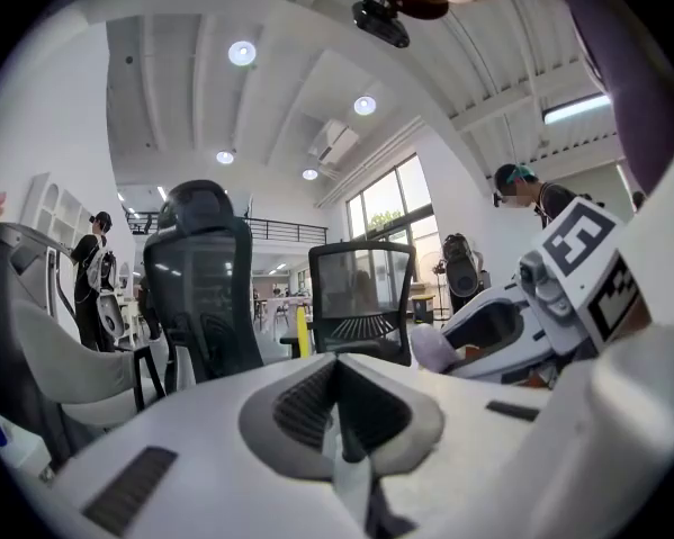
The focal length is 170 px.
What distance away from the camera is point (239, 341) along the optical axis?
44.0cm

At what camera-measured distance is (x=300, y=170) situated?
224.87 inches

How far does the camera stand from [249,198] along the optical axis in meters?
5.045

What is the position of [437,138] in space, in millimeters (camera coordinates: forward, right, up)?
(3149, 2409, 3167)

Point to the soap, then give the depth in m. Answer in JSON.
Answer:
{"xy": [436, 350], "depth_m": 0.125}

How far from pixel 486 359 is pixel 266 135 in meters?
6.167

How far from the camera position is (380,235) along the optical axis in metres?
5.067

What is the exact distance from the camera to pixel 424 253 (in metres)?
3.982

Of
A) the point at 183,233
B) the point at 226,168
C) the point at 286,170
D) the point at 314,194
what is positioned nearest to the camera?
the point at 183,233

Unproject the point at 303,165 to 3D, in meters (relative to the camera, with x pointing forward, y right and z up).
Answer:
(5.513, -1.218, 3.733)

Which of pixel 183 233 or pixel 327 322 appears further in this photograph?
pixel 327 322

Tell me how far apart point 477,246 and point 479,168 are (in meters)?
1.523

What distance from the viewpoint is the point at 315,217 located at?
6463 mm

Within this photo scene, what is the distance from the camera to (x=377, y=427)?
0.065m

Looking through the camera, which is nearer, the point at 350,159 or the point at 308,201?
the point at 350,159

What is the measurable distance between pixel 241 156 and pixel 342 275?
20.811 ft

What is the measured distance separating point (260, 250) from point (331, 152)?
3.743 meters

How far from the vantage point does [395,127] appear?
11.856 feet
